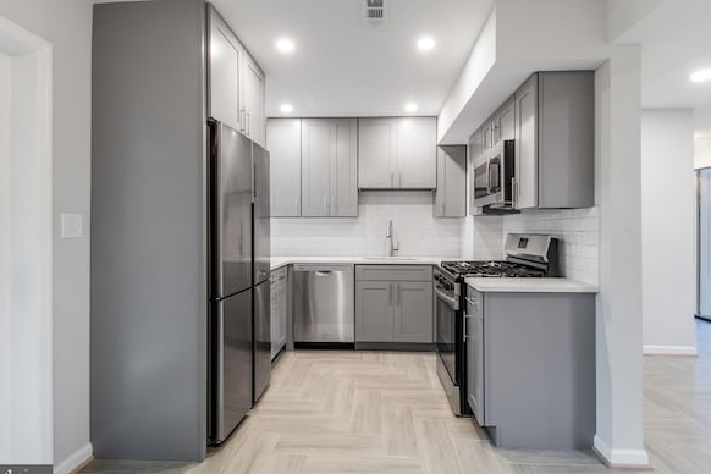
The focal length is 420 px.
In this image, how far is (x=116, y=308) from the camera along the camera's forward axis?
2.26 m

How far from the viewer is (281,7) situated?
7.66 ft

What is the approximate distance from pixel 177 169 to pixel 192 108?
34 centimetres

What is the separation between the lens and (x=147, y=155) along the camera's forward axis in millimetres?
2253

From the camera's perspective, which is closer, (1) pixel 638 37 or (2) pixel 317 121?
(1) pixel 638 37

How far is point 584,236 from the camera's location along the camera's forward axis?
2505 mm

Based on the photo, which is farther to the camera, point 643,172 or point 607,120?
point 643,172

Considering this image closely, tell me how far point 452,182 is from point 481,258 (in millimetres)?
902

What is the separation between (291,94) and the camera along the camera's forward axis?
3.85 m

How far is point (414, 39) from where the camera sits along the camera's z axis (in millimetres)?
2702

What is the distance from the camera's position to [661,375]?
3.52 metres

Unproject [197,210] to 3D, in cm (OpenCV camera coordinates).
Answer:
(-85, -14, 223)

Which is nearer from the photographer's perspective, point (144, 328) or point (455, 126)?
point (144, 328)

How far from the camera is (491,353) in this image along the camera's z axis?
241cm

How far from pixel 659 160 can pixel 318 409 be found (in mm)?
3928

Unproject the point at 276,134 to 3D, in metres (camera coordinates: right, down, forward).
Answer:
(-0.88, -1.14, 4.63)

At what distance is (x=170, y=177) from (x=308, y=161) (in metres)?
2.47

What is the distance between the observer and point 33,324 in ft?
6.31

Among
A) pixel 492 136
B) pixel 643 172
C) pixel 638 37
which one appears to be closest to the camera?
pixel 638 37

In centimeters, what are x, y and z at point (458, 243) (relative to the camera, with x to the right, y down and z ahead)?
(123, 8, 494)

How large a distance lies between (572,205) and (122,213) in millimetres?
2527

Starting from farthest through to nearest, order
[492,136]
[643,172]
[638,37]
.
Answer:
[643,172] → [492,136] → [638,37]

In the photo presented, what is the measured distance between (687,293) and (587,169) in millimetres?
2624
